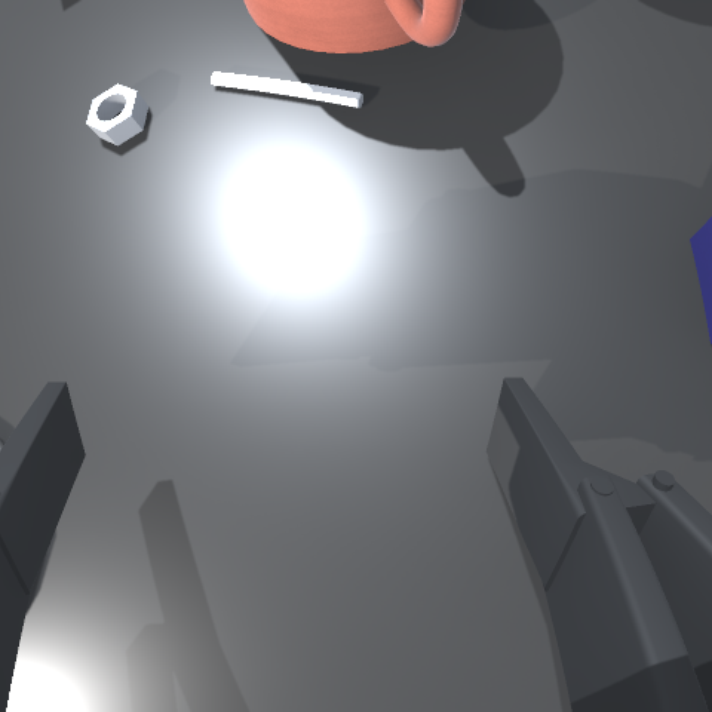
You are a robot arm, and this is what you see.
Moving straight along its axis, the tool tip reaches the level of the nut after 10.6 cm.
The off-center distance of point (203, 66) from the gripper centerline is 3.0 cm left.
Depth-wise, along the approach, the driver bit lies in front of the fingers by 8.8 cm.
You point straight at the driver bit after moving 0.2 cm right and 6.9 cm up.
Measured along the approach axis, the fingertips are short of point (203, 66) by 11.3 cm.
From the wrist cam's viewpoint, getting the tool on the nut means going up.
The lateral offset of point (427, 107) from the gripper fingertips is 4.6 cm right.
The camera sees point (181, 503) at a depth of 15.6 cm.
